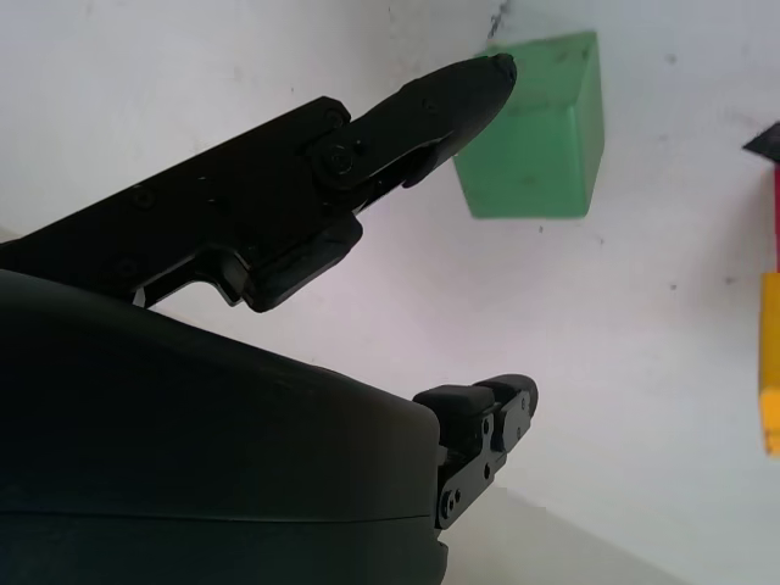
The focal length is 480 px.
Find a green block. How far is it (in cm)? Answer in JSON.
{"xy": [536, 133], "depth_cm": 15.2}
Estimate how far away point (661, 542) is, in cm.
61.3
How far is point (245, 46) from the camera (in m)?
0.236
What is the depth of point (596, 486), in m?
0.539
